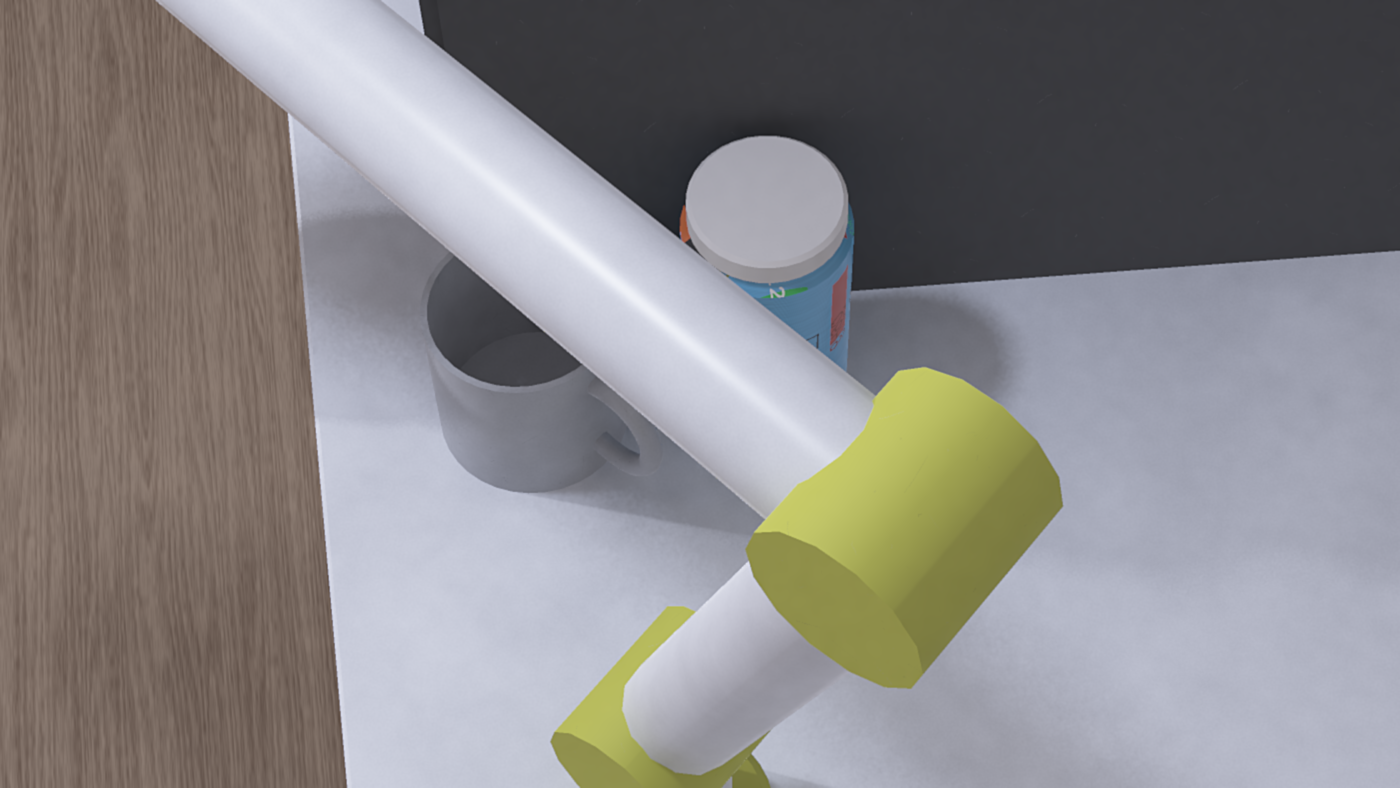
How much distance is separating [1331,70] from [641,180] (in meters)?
0.30

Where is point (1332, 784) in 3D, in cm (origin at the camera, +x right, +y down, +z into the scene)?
(26.6, 16.5, 112.3)

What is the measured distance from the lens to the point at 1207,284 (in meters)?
1.26

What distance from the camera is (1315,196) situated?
4.001 ft

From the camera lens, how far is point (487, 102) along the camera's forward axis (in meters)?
0.83

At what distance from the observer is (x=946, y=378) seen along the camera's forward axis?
0.75m

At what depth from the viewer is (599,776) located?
1.00 m

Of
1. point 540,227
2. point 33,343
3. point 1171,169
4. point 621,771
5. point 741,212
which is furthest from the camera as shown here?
point 33,343

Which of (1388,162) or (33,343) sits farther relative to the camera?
(33,343)

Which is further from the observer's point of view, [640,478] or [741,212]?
[640,478]

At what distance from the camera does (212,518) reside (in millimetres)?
2055

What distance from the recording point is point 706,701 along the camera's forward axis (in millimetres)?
896

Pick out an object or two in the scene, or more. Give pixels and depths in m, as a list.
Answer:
- mug (527, 419): 1.149 m

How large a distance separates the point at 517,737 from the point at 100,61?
4.275ft

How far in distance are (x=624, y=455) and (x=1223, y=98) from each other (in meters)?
0.30

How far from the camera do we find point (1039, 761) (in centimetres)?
113.1

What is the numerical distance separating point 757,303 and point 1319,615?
470 mm

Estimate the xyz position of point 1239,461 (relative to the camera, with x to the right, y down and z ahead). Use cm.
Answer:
(24.4, 3.1, 120.6)
